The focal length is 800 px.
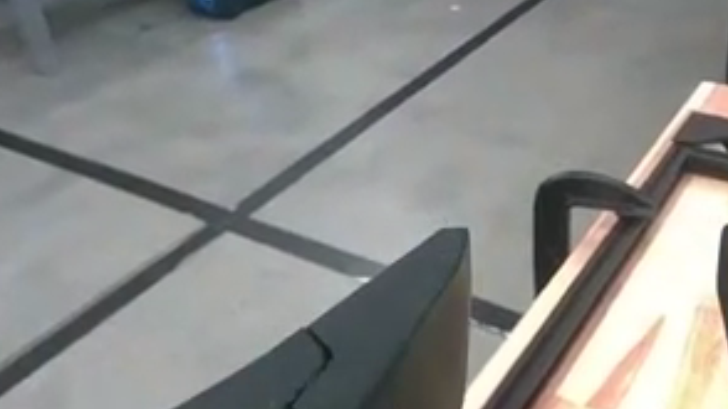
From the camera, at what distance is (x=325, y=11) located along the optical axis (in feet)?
11.857

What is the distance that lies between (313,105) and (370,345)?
281.8cm

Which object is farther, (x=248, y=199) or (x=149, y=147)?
(x=149, y=147)

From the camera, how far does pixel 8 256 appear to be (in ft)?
7.883

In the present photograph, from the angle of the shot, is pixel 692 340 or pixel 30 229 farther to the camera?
pixel 30 229

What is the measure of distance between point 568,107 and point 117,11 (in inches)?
90.47

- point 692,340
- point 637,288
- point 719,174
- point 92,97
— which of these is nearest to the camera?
point 692,340

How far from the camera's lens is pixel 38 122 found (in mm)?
3057

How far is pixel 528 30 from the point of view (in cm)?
314.9

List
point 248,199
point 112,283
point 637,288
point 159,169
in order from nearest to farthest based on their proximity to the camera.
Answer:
1. point 637,288
2. point 112,283
3. point 248,199
4. point 159,169

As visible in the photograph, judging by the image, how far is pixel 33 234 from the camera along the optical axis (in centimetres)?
246.6

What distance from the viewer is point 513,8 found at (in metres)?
3.377

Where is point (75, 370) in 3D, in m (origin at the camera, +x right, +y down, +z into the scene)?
(-0.611, 0.354, 1.966)

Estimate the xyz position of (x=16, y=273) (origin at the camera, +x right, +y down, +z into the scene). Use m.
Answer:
(-0.871, 0.166, 2.316)

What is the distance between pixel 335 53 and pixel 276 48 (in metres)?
0.271

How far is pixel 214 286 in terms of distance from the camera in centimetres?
212.1

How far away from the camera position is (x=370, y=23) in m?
3.438

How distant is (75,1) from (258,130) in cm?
182.9

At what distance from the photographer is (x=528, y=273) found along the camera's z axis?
1941 millimetres

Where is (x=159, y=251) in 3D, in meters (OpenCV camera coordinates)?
(-0.521, 0.115, 2.299)

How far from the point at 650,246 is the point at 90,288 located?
5.968 feet

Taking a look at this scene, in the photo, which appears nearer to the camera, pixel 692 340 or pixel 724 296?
pixel 724 296

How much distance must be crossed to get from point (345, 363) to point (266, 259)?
212.6 cm
